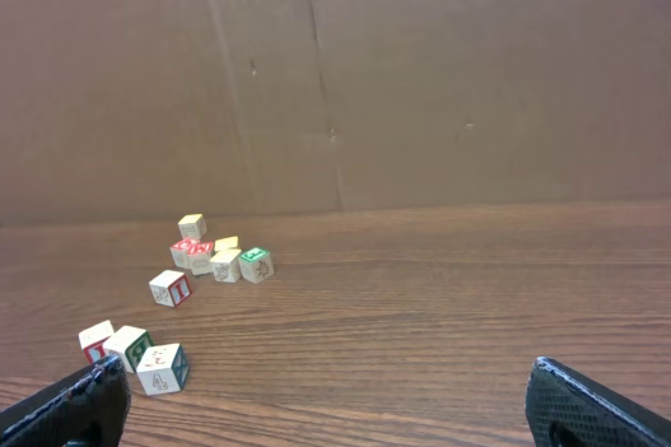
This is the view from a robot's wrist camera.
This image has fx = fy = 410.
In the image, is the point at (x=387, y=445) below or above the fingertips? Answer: Below.
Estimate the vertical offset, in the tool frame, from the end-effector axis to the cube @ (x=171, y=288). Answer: Down: 187 mm.
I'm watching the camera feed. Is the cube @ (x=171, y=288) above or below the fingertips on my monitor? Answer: Above.
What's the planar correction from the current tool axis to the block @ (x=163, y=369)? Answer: Left: 136 mm, then down: 179 mm.
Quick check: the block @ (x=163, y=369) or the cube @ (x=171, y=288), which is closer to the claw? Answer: The block.
